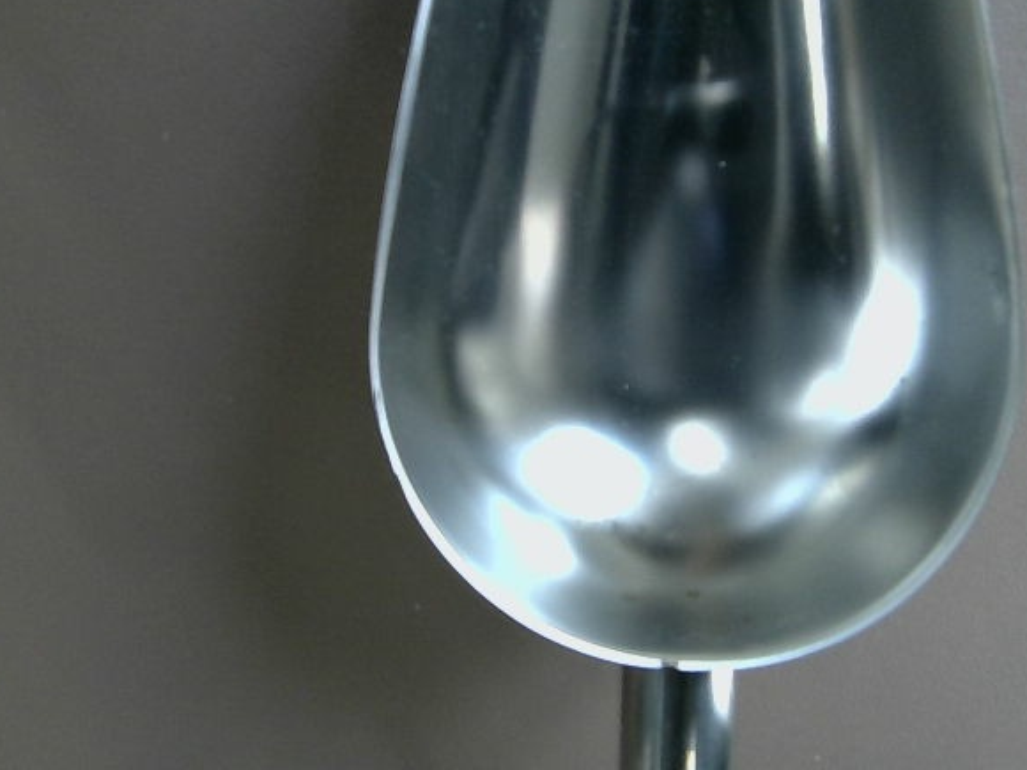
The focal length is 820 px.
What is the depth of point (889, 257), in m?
0.14
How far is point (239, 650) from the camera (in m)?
0.18
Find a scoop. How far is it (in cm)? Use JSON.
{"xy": [694, 353], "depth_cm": 14.7}
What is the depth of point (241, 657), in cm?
18.0
